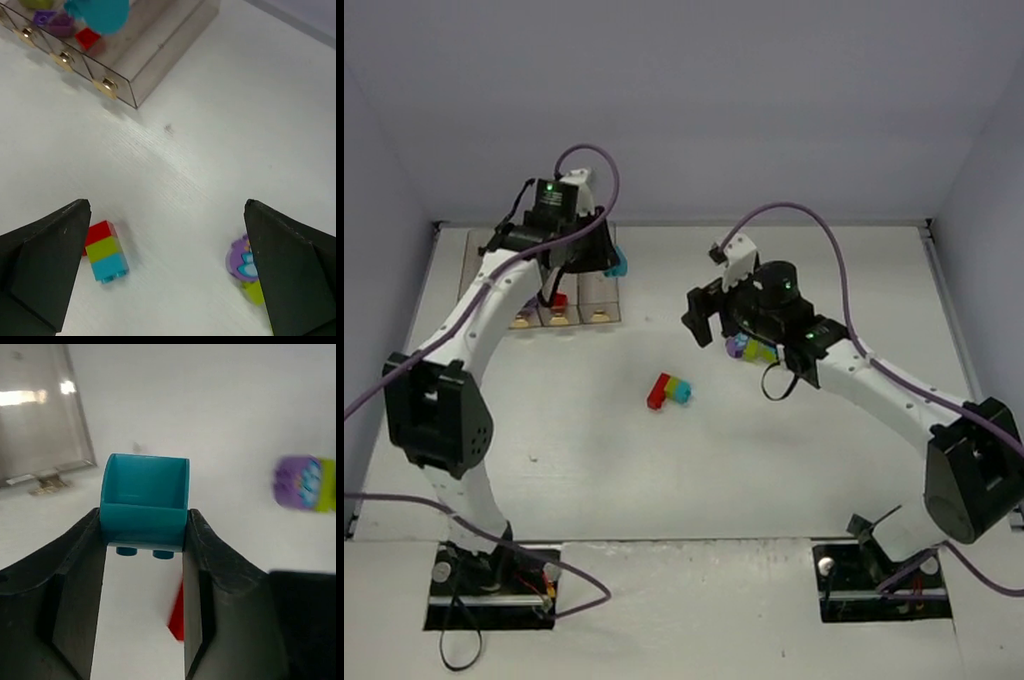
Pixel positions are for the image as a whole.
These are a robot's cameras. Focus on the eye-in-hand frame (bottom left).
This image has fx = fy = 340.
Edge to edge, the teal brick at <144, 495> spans 3.5cm.
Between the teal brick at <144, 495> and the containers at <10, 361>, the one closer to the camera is the teal brick.
